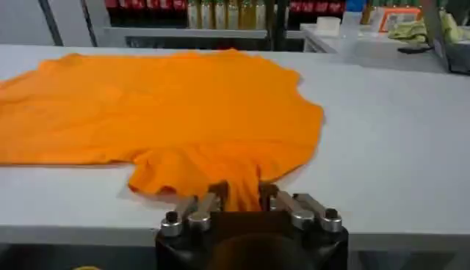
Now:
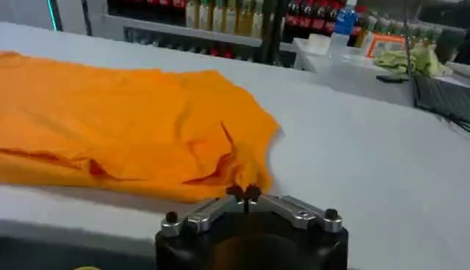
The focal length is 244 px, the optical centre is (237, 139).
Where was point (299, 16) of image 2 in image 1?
[302, 2]
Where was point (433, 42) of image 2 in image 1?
[442, 9]
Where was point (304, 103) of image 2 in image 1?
[338, 82]
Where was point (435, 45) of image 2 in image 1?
[444, 12]
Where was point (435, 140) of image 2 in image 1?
out of view
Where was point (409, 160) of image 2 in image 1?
[469, 123]
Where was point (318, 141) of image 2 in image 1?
[369, 116]
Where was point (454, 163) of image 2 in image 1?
out of view
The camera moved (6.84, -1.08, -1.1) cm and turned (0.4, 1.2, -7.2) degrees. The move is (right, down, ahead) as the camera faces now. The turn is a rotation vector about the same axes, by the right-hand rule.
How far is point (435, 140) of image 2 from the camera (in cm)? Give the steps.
In image 1: out of view, so can't triangulate
Depth by eye: about 44.6 cm
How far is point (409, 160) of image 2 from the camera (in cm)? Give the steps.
In image 1: (469, 123)
Lens distortion: small
Without the rotation = (469, 123) rotated by (-0.4, -1.2, 7.2) degrees = (460, 153)
Parallax in x = 460 - 409 = 51 px
Pixels from centre = 460 - 237 = 223 px
Depth = (focal length * move right - pixels from centre * move ahead) / parallax = (244 * 6.84 - 223 * (-1.1)) / 51 = (1668.96 - (-245.3)) / 51 = 1914.26 / 51 = 37.5 cm
